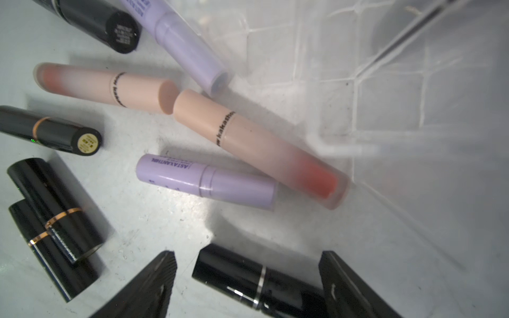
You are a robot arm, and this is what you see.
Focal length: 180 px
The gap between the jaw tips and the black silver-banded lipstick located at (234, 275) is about 16 millimetres.
